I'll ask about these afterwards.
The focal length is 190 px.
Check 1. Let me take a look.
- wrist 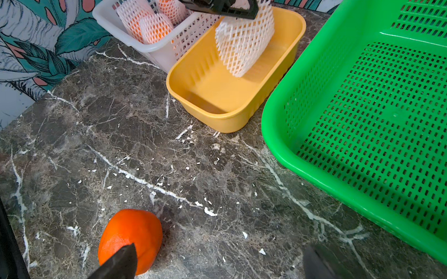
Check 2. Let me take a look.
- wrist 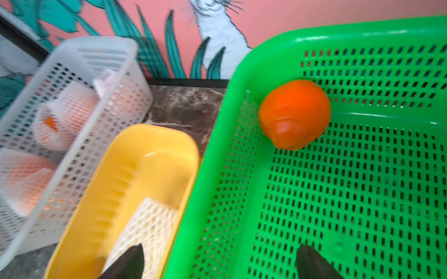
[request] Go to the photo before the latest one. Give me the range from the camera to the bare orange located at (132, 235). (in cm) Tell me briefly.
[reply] Its depth is about 21.3 cm.
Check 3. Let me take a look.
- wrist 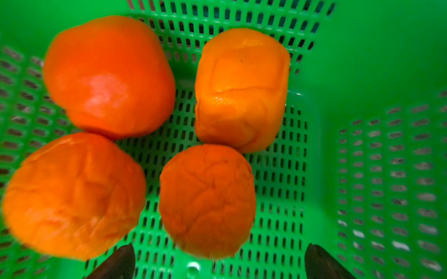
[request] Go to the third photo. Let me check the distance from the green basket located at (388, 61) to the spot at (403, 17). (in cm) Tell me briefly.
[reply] It's about 2.2 cm.
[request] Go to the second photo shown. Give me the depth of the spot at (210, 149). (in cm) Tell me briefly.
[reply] Close to 18.3 cm.
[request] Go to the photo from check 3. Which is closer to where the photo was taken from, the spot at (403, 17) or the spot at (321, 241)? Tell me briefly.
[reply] It's the spot at (403, 17).
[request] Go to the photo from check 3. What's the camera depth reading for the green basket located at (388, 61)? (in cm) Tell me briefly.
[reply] Around 11.3 cm.
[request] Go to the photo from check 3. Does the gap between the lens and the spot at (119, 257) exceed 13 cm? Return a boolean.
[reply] False
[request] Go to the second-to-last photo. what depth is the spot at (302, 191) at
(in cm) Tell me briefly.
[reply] Maybe 22.7 cm.
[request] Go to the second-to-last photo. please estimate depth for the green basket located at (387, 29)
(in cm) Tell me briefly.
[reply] It's about 17.7 cm away.
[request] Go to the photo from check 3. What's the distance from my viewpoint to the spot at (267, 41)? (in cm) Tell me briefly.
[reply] 11.7 cm, roughly.
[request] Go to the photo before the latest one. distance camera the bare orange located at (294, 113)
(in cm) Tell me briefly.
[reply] It's roughly 20.0 cm from the lens.
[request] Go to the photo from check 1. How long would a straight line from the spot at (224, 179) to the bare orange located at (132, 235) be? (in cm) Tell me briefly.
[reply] I get 14.3 cm.
